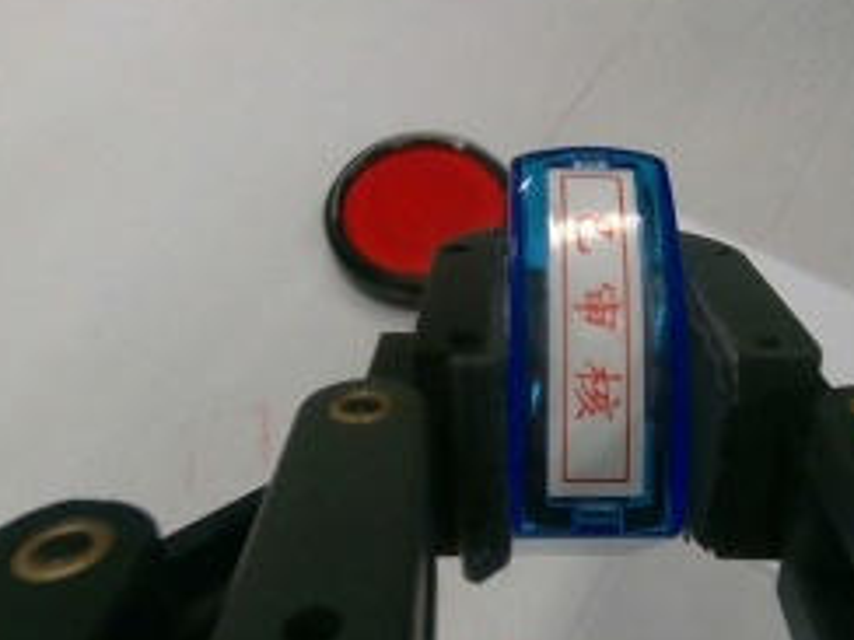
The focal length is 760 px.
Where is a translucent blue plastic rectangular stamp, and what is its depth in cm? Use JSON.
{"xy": [596, 316], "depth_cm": 10.0}
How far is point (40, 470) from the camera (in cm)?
22.6
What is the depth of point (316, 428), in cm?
7.6
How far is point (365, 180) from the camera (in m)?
0.266
